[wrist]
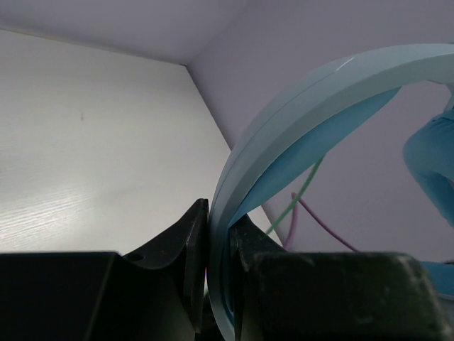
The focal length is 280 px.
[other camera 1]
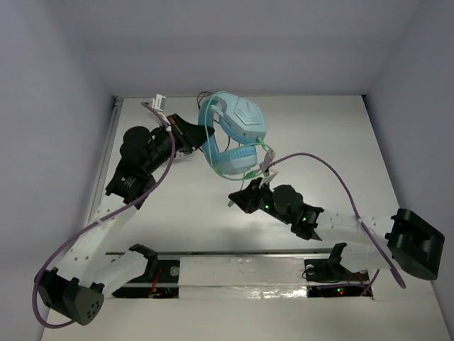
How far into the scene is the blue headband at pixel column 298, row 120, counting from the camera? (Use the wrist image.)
0.091m

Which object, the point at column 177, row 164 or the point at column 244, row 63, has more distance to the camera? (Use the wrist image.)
The point at column 244, row 63

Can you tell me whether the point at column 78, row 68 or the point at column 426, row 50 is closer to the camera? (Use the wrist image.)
The point at column 426, row 50

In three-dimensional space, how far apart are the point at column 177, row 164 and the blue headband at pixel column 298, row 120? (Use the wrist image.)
0.616m

